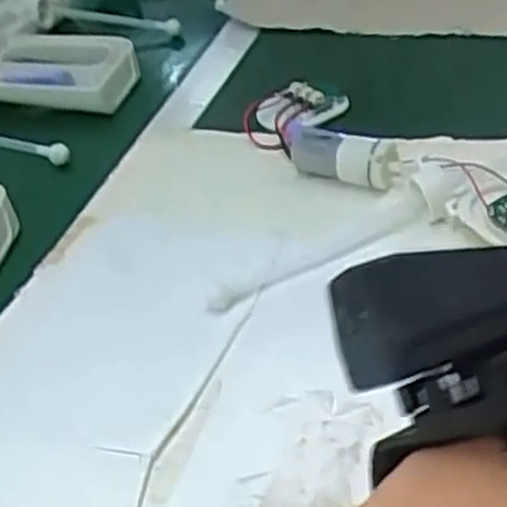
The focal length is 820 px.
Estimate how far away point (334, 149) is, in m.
0.488
